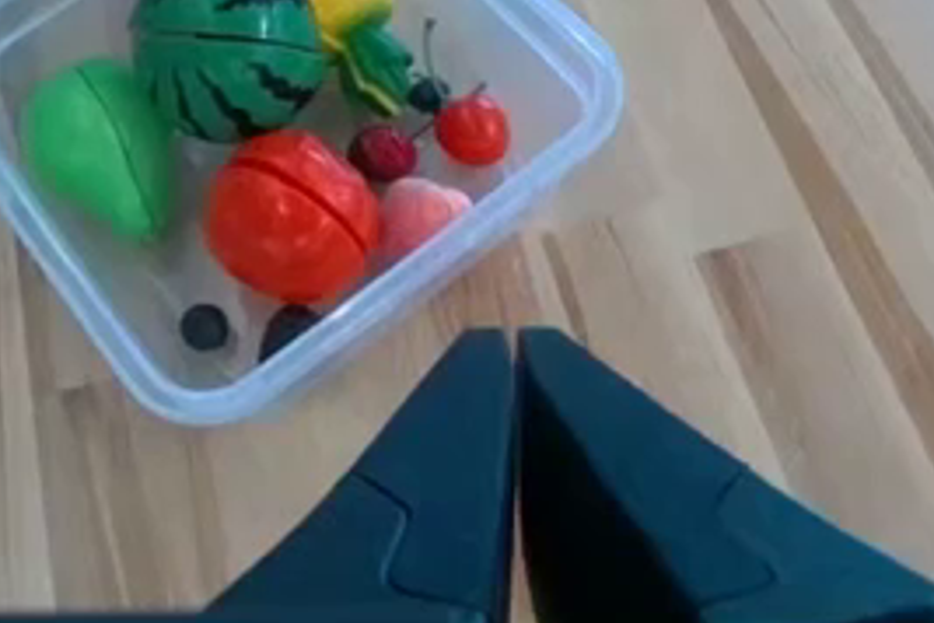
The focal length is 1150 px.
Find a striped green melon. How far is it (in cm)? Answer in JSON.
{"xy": [218, 40], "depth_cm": 36.3}
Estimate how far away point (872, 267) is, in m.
0.38
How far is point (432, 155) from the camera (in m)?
0.41
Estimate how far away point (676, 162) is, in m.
0.40
